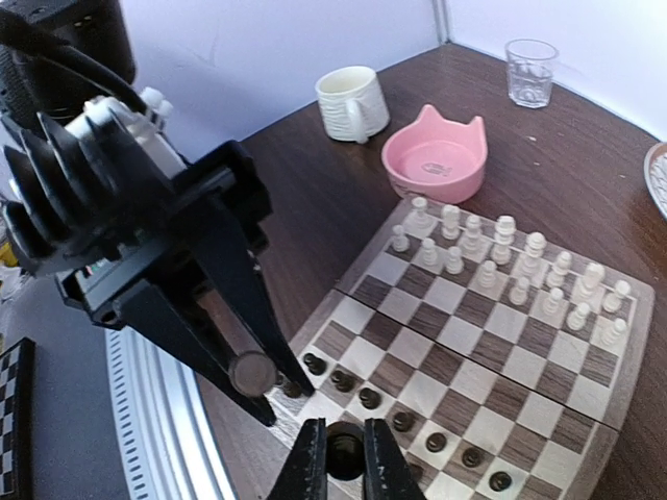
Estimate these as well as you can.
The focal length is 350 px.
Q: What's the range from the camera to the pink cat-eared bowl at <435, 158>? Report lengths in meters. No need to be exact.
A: About 0.44 meters from the camera.
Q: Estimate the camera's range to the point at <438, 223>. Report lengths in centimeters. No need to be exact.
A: Somewhere near 36 centimeters.
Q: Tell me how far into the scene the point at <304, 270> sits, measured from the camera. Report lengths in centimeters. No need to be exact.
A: I'd say 40 centimeters.
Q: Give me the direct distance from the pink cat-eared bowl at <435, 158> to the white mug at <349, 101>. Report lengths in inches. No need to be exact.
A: About 5 inches, straight-line.
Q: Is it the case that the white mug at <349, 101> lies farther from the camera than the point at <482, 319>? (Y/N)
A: Y
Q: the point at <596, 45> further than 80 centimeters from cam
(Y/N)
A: N
